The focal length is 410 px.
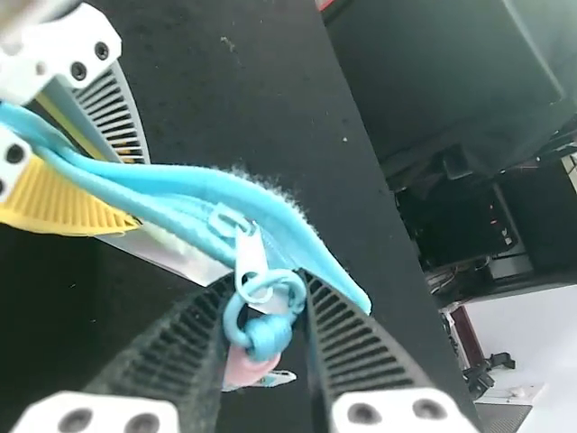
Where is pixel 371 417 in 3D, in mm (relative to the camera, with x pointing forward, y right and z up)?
(79, 17, -39)

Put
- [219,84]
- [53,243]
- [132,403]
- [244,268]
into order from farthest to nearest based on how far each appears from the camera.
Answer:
[219,84]
[53,243]
[244,268]
[132,403]

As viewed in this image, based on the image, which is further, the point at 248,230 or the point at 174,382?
the point at 248,230

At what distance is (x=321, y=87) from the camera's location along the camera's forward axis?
0.528m

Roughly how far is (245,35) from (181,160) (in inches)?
7.82

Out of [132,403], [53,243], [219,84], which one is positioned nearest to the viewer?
[132,403]

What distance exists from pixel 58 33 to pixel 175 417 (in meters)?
0.116

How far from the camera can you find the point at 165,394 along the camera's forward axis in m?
0.081

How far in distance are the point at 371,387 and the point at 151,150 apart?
30.7cm

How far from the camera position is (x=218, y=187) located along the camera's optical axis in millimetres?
140

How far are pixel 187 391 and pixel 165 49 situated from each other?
15.04 inches

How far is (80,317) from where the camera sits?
10.74 inches

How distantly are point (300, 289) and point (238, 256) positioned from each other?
0.075 ft

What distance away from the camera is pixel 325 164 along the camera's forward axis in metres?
0.479

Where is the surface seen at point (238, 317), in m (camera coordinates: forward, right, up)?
(0.113, -0.012, -0.029)

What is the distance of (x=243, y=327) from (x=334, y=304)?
2.6 cm

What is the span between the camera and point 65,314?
268mm

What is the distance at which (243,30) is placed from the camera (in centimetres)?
47.5

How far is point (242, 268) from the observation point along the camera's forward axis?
0.124 meters

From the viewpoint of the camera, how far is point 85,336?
271 mm

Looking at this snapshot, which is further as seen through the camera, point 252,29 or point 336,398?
point 252,29

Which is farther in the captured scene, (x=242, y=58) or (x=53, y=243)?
(x=242, y=58)

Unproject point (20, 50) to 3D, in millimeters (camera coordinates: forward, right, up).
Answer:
(120, -77, 48)
